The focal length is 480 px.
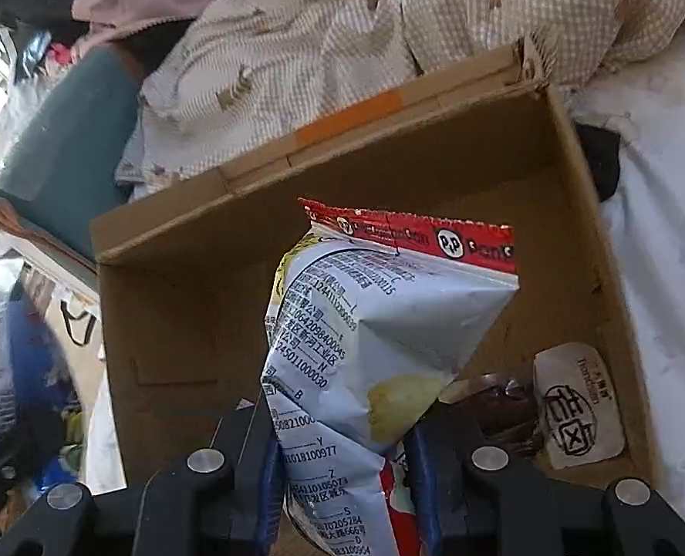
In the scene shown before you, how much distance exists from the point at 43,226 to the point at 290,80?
383 millimetres

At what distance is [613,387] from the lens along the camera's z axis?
0.725ft

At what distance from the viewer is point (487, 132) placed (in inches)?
8.00

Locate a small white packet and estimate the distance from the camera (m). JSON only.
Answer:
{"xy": [579, 412], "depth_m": 0.232}

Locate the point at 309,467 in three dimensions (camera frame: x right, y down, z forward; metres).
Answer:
(-0.007, 0.038, 0.091)

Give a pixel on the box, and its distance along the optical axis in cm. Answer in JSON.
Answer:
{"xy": [182, 324], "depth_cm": 33.6}

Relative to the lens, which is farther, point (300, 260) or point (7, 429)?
point (7, 429)

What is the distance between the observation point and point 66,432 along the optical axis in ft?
0.551

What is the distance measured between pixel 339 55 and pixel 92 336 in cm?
127.1

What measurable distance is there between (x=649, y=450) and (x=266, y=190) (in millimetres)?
204

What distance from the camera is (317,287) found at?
0.091m

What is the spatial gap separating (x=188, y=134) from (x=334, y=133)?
0.377m

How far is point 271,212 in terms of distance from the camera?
10.18 inches

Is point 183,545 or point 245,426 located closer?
point 183,545

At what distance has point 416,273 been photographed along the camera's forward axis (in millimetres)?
88

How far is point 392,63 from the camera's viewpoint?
1.474 ft

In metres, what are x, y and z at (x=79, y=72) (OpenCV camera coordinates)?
(-0.474, -0.361, 0.699)

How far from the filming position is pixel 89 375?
140.5 cm

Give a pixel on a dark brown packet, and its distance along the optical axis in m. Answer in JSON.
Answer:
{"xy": [494, 405], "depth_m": 0.249}
